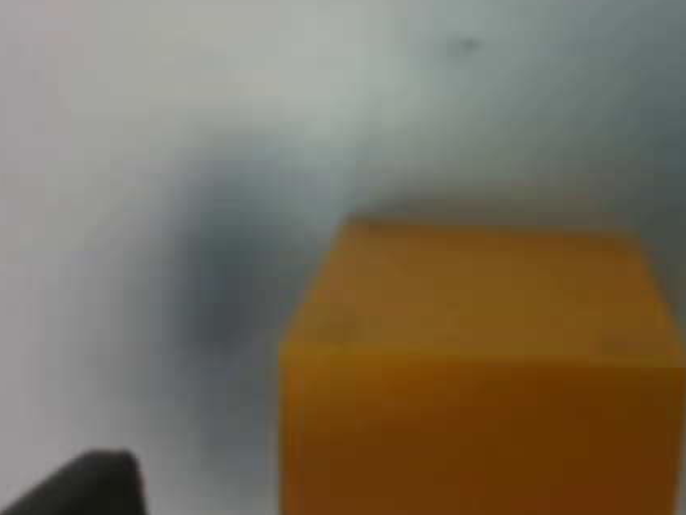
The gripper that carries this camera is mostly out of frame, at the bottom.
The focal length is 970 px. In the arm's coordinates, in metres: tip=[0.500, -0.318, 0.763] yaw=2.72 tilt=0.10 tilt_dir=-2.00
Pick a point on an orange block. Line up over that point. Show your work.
Orange block: pixel (482, 417)
Spot straight below the gripper: (519, 494)
Error right in the picture ≈ -0.005 m
Error up in the picture ≈ 0.019 m
Picture right, in the arm's axes = (cos(yaw), sin(yaw)) = (cos(2.72), sin(2.72)) = (-0.912, 0.409)
Picture up, in the arm's axes = (-sin(yaw), cos(yaw)) = (-0.409, -0.912)
Move = error right × picture right + error up × picture up = -0.005 × (-0.912, 0.409) + 0.019 × (-0.409, -0.912) = (-0.003, -0.019) m
Target = tip + move = (0.500, -0.318) + (-0.003, -0.019) = (0.497, -0.337) m
Distance to move = √((-0.003)² + (-0.019)²) = 0.019 m
Lined up before the move (within 0.02 m)? 0.019 < 0.02, so yes
